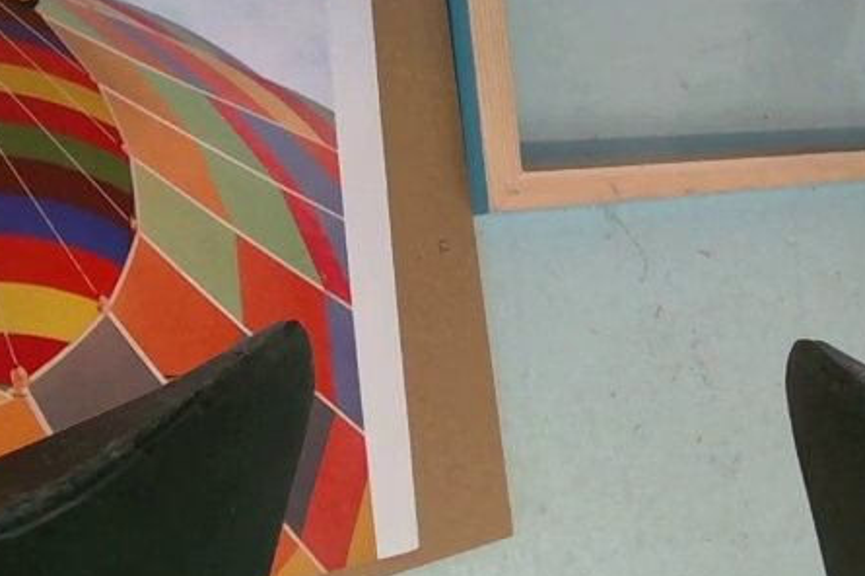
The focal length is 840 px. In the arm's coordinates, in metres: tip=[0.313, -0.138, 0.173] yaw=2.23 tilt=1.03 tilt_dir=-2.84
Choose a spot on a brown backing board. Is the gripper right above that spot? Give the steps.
Brown backing board: at (465, 520)
Going straight down, the gripper lands at: (314, 336)
Error right in the image ≈ 0.057 m
Error up in the image ≈ -0.071 m
Image right, in the arm's axes = (cos(yaw), sin(yaw)) = (cos(2.23), sin(2.23)) = (-0.612, 0.790)
Image up, in the arm's axes = (-sin(yaw), cos(yaw)) = (-0.790, -0.612)
Move = error right × image right + error up × image up = 0.057 × (-0.612, 0.790) + (-0.071) × (-0.790, -0.612) = (0.021, 0.088) m
Goal = tip + move = (0.313, -0.138) + (0.021, 0.088) = (0.334, -0.050) m
Distance to move = √(0.021² + 0.088²) = 0.090 m
Lined up (within 0.02 m)? 0.090 ≥ 0.02, so no
